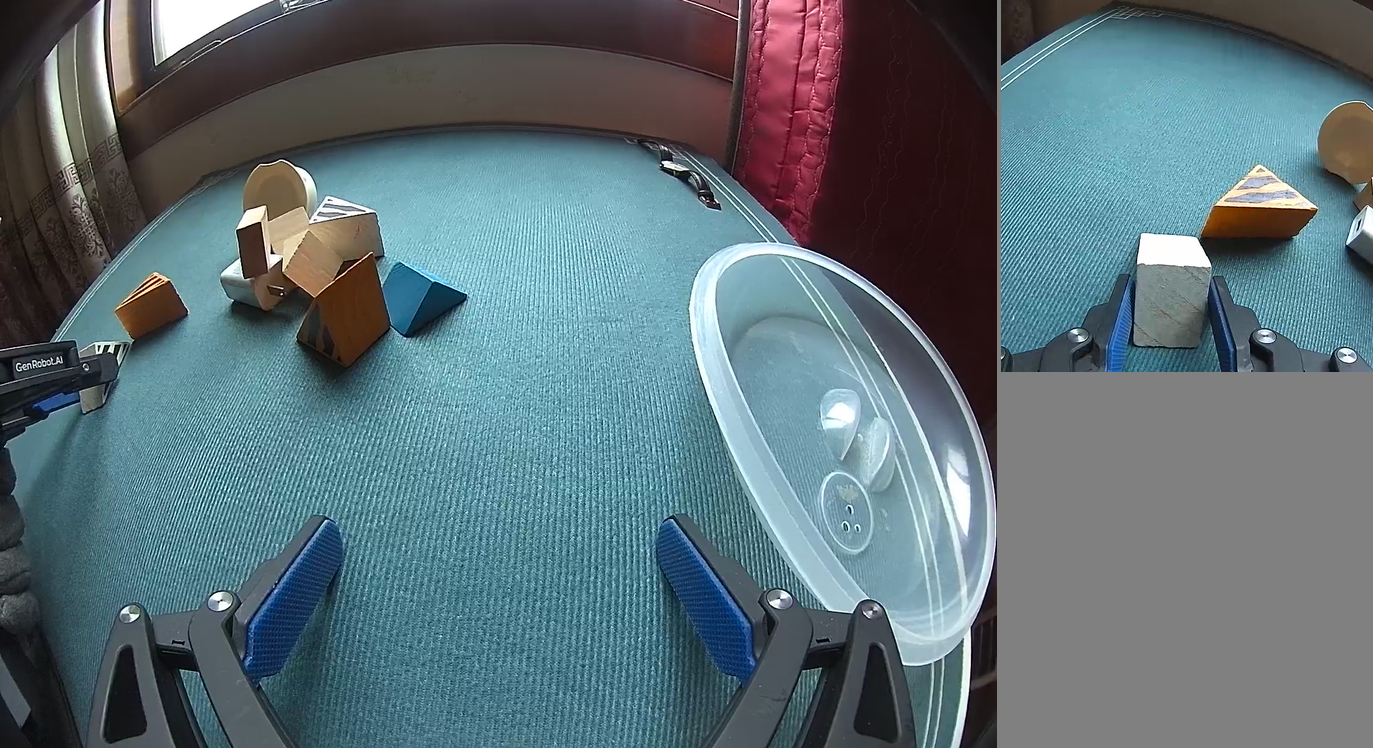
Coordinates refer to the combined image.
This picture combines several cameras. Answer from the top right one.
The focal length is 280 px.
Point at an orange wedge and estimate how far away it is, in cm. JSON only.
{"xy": [1260, 206], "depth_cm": 12.8}
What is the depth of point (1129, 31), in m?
0.318
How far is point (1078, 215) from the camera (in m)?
0.151
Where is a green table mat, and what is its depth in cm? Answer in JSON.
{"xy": [1033, 175], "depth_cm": 16.4}
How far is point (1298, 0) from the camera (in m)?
0.320
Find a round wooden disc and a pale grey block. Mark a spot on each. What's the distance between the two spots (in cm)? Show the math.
Round wooden disc: pixel (1356, 140), depth ≈ 17.3 cm
Pale grey block: pixel (1172, 292), depth ≈ 10.7 cm
Gap across the image ≈ 16.4 cm
Depth gap = 17.3 - 10.7 = 6.6 cm
Straight-line distance = √(gap across the image² + depth gap²) = √(16.4² + 6.6²) = 17.7 cm
